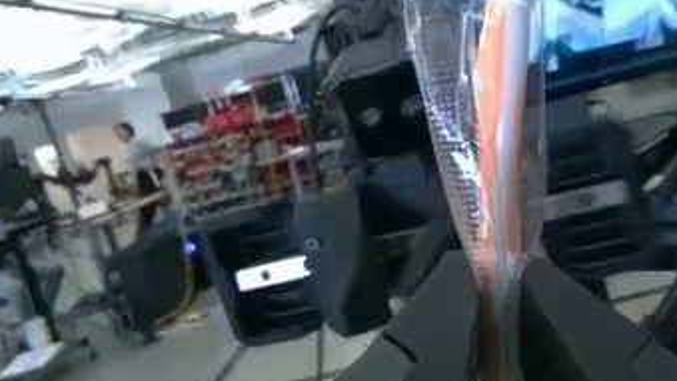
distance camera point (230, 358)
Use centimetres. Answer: 353.5 cm
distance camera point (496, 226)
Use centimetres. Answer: 9.7 cm
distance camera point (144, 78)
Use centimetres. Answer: 497.8 cm
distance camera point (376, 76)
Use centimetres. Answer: 28.2 cm
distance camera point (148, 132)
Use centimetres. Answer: 504.6 cm
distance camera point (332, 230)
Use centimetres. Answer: 26.8 cm
